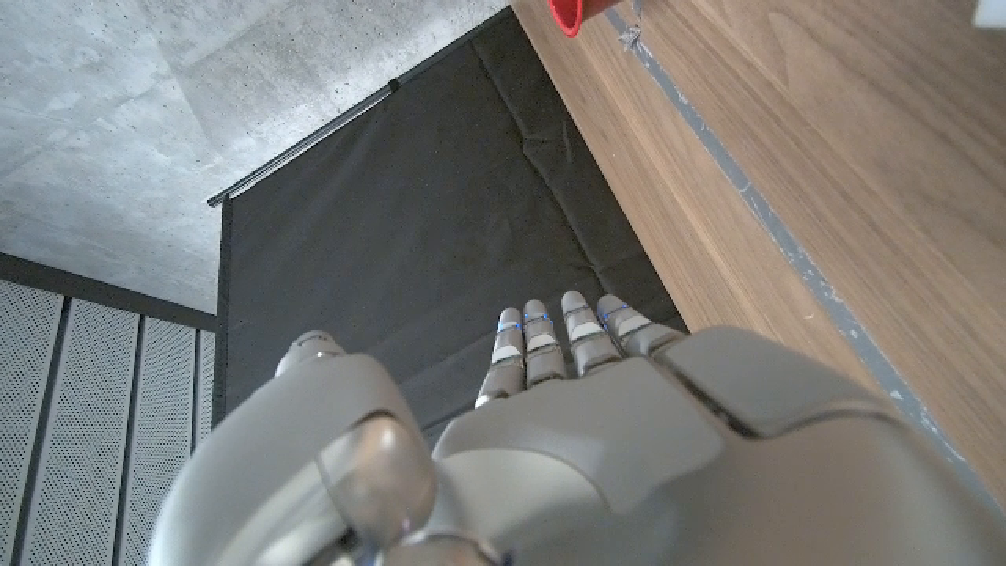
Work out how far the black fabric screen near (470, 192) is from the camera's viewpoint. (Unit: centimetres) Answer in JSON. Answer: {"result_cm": 70.2}
